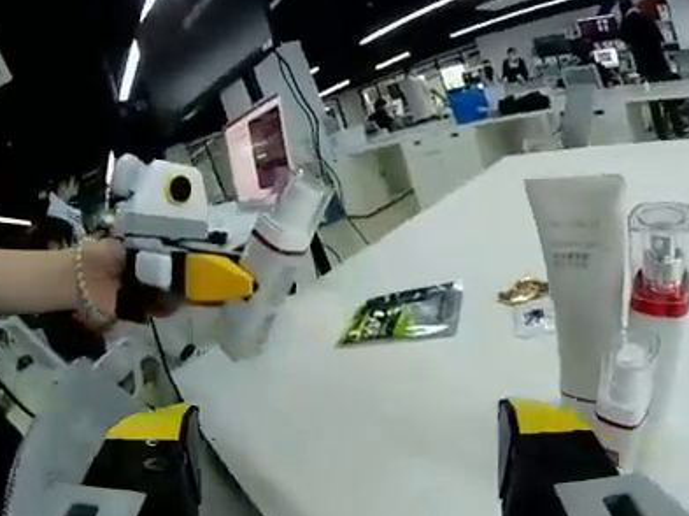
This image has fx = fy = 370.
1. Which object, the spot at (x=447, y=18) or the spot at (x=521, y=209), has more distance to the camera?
spot at (x=447, y=18)
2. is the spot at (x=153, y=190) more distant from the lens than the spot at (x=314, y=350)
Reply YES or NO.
NO
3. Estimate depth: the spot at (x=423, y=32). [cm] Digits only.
495.6
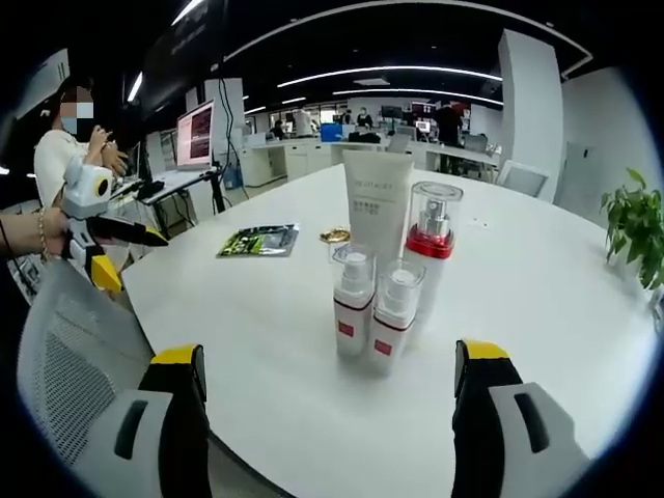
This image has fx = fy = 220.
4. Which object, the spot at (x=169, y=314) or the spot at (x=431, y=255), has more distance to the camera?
spot at (x=169, y=314)
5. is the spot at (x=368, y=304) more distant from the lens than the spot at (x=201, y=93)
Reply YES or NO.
NO
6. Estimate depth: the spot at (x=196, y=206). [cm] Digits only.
186.3
